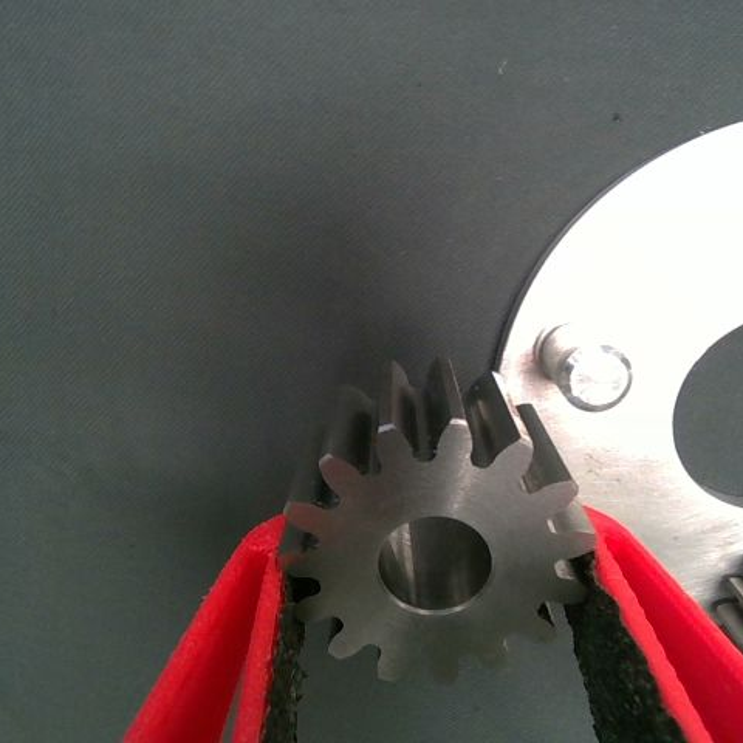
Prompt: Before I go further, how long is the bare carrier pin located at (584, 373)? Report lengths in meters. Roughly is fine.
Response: about 0.02 meters

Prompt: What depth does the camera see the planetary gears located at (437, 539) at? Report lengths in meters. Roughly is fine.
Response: about 0.09 meters

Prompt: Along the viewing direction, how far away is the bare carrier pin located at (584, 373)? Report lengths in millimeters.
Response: about 130 millimeters

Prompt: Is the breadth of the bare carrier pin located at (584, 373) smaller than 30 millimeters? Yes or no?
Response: yes

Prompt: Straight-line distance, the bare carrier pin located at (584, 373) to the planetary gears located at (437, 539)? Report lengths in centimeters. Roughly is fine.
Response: about 6 centimeters

